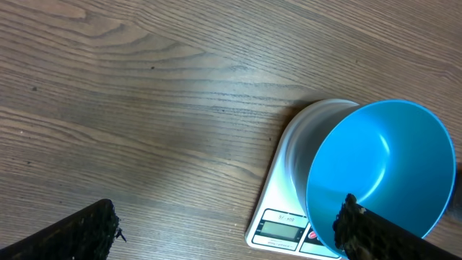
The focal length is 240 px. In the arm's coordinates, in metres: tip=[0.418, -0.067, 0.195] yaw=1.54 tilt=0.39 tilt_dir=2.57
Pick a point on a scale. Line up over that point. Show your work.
Scale: pixel (279, 232)
Spot straight below the gripper: (196, 138)
Offset right in the image ≈ 0.108 m
Offset up in the image ≈ -0.127 m
Image right, in the arm's axes = (cos(yaw), sin(yaw)) = (cos(1.54), sin(1.54)) = (0.031, 1.000)
Image up, in the arm's axes = (-sin(yaw), cos(yaw)) = (-1.000, 0.031)
Move = offset right × image right + offset up × image up = 0.108 × (0.031, 1.000) + (-0.127) × (-1.000, 0.031) = (0.130, 0.104) m
New position = tip + move = (0.418, -0.067) + (0.130, 0.104) = (0.548, 0.037) m
Length of the move = √(0.130² + 0.104²) = 0.166 m
Lined up before the move (within 0.02 m)? 0.166 ≥ 0.02, so no
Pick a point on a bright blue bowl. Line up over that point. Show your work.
Bright blue bowl: pixel (384, 161)
Spot straight below the gripper: (196, 138)
Offset right in the image ≈ 0.231 m
Offset up in the image ≈ -0.027 m
Image right, in the arm's axes = (cos(yaw), sin(yaw)) = (cos(1.54), sin(1.54)) = (0.031, 1.000)
Image up, in the arm's axes = (-sin(yaw), cos(yaw)) = (-1.000, 0.031)
Move = offset right × image right + offset up × image up = 0.231 × (0.031, 1.000) + (-0.027) × (-1.000, 0.031) = (0.034, 0.230) m
New position = tip + move = (0.418, -0.067) + (0.034, 0.230) = (0.452, 0.163) m
Length of the move = √(0.034² + 0.230²) = 0.232 m
Lined up before the move (within 0.02 m)? 0.232 ≥ 0.02, so no
